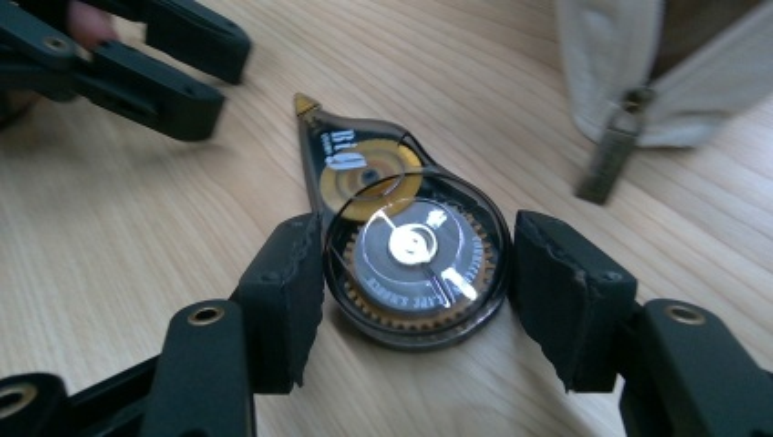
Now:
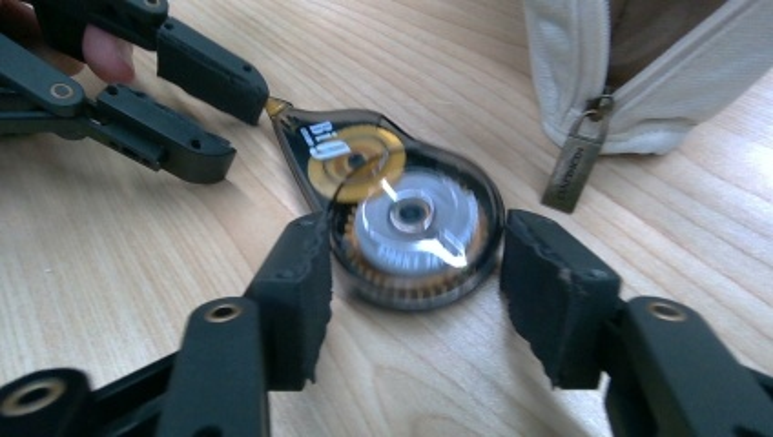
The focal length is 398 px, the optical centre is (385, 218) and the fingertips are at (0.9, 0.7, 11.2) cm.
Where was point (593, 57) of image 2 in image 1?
[637, 48]
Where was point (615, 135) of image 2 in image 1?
[652, 128]
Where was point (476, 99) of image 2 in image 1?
[504, 91]
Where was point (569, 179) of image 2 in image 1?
[604, 171]
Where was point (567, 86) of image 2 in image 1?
[607, 78]
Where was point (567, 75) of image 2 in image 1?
[608, 67]
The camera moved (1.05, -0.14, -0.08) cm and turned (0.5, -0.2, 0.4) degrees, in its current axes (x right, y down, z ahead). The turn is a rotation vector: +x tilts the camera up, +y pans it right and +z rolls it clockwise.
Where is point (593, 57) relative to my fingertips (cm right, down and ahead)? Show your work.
Same point in image 1: (637, 48)
Lens distortion: small
Without the rotation = (637, 48) rotated by (-0.5, 0.2, -0.4) degrees = (637, 50)
Disparity in x = 637 - 593 = 44 px
Pixels from centre = 637 - 385 = 252 px
Depth = (focal length × move right - pixels from centre × move ahead) / disparity = (398 × 1.05 - 252 × (-0.08)) / 44 = (417.9 - (-20.16)) / 44 = 438.06 / 44 = 10.0 cm
Right of the camera = (x - centre x) × depth / focal length = (593 - 385) × 10.0 / 398 = 5.2 cm
Down from the camera = (y - centre y) × depth / focal length = (57 - 218) × 10.0 / 398 = -4.0 cm
From the fingertips = (right, down, depth) - fingertips = (5.2, -4.0, 10.0) - (0.9, 0.7, 11.2) = (4.3, -4.7, -1.2) cm
If I closed now, would that point be between the fingertips? no
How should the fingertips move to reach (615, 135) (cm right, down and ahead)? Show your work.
Same point in image 1: (652, 128)
Lens distortion: small
Without the rotation = (652, 128) rotated by (-0.5, 0.2, -0.4) degrees = (653, 130)
Disparity in x = 653 - 615 = 38 px
Pixels from centre = 653 - 385 = 268 px
Depth = (focal length × move right - pixels from centre × move ahead) / disparity = (398 × 1.05 - 268 × (-0.08)) / 38 = (417.9 - (-21.44)) / 38 = 439.34 / 38 = 11.6 cm
Right of the camera = (x - centre x) × depth / focal length = (615 - 385) × 11.6 / 398 = 6.7 cm
Down from the camera = (y - centre y) × depth / focal length = (135 - 218) × 11.6 / 398 = -2.4 cm
From the fingertips = (right, down, depth) - fingertips = (6.7, -2.4, 11.6) - (0.9, 0.7, 11.2) = (5.8, -3.1, 0.4) cm
If I closed now, would that point be between the fingertips? no
